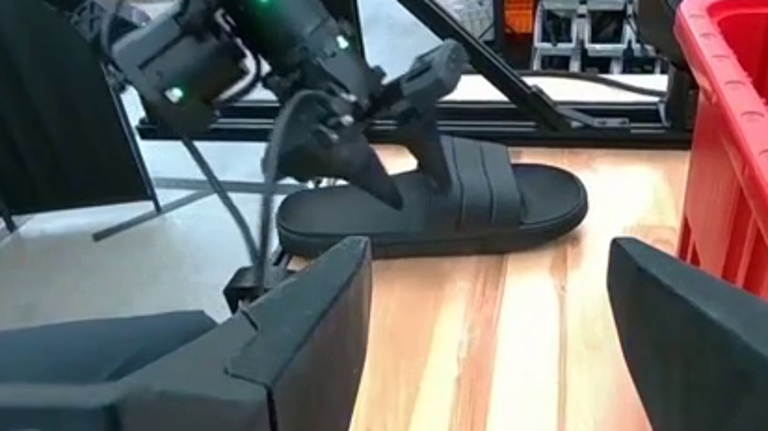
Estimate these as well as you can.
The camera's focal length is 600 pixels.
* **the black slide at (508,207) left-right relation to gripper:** right
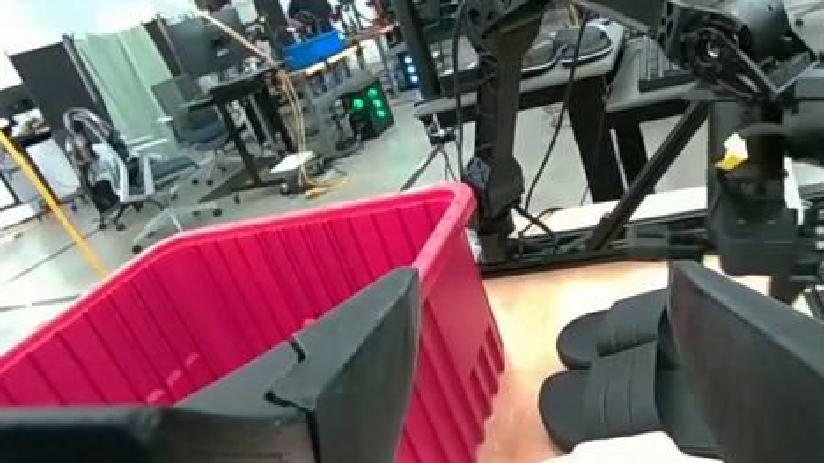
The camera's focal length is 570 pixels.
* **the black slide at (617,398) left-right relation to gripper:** right
